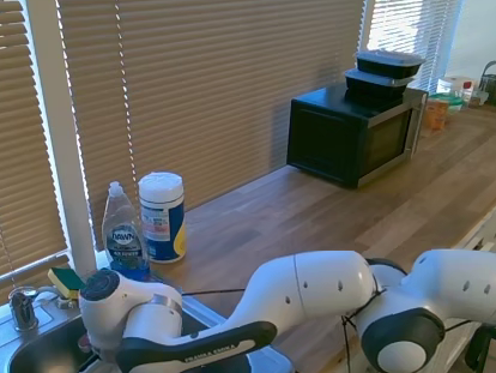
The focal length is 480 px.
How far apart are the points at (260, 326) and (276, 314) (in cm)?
3.1
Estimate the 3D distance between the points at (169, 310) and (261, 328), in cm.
16.9
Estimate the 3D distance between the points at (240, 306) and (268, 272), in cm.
6.9
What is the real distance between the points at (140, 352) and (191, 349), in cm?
7.8
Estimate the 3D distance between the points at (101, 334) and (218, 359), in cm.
21.5
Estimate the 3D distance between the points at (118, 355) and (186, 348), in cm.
11.3
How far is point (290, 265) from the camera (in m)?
0.749
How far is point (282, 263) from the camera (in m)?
0.760
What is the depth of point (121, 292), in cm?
79.8
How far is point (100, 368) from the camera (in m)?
0.898
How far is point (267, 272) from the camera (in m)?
0.759
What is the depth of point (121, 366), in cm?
76.0
